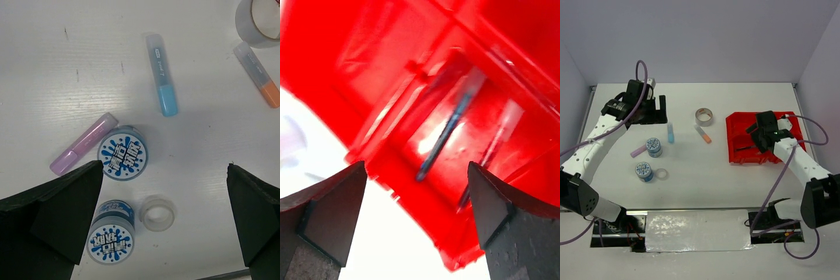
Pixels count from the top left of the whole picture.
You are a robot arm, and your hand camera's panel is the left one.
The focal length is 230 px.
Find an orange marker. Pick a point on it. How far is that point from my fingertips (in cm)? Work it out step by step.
Where the fingertips would meet: pixel (163, 167), depth ≈ 14.9 cm
Orange marker: pixel (258, 74), depth ≈ 35.4 cm
Ahead = object depth - fingertip depth = 35.4 - 14.9 = 20.5 cm
Right of the fingertips ≈ 14.0 cm
Down from the fingertips ≈ -12.2 cm
Total distance = sqrt(ahead^2 + right^2 + down^2) = sqrt(20.5^2 + 14.0^2 + (-12.2)^2) = 27.7 cm
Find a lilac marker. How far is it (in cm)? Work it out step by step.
Pixel: (83, 152)
Edges: (54, 172), (113, 117)
Size in pixels = sqrt((113 - 54)^2 + (172 - 117)^2) = 81 px
True size ≈ 11.7 cm
Depth = focal length * true size / size in pixels = 230 * 11.7 / 81 = 33.2 cm
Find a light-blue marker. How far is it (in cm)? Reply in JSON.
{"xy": [163, 90], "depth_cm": 33.4}
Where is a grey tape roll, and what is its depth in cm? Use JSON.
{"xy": [270, 17], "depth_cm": 35.5}
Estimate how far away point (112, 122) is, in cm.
34.0
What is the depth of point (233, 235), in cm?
41.4
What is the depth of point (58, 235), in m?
0.093
